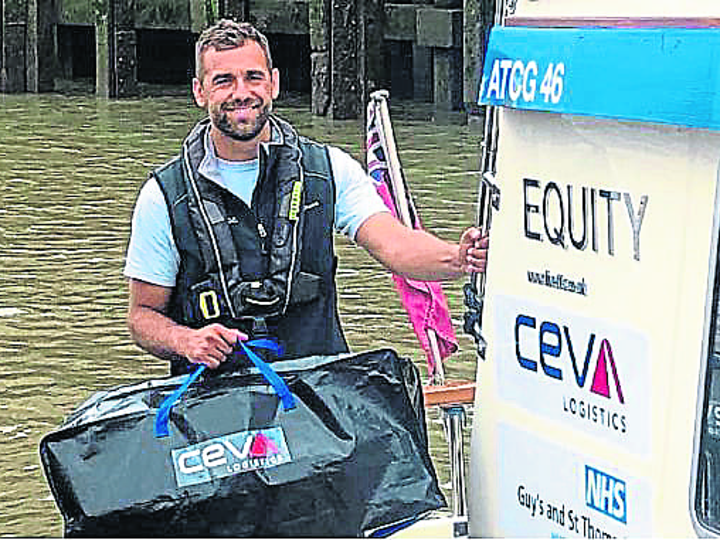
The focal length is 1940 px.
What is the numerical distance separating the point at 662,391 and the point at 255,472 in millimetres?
945

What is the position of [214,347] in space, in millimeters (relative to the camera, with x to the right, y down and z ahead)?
(-312, 167, 4153)

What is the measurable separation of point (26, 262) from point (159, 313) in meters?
8.20

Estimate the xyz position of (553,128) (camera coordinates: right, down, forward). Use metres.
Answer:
(0.36, -0.26, 3.56)

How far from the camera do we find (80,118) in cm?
2166

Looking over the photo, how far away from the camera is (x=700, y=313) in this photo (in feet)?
10.0

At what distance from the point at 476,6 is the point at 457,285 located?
8132mm

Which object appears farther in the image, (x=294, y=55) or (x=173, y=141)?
(x=294, y=55)

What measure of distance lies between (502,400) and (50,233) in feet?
33.3

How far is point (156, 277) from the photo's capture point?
14.5ft

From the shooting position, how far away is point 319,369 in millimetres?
3917

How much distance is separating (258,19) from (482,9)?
6422 millimetres

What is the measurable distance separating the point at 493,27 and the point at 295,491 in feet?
3.26

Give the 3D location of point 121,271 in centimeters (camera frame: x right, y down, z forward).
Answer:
(-151, 1, 1223)

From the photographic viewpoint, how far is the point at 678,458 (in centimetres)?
310

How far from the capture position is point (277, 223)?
4397mm

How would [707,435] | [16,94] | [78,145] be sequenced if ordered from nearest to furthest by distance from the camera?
[707,435] < [78,145] < [16,94]

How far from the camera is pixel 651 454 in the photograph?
3.18 meters

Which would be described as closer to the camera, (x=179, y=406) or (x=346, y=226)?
(x=179, y=406)

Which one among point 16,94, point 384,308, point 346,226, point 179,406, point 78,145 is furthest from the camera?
point 16,94

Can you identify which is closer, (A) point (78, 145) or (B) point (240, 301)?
(B) point (240, 301)

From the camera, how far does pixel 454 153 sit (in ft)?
58.4

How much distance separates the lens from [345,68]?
20406 mm
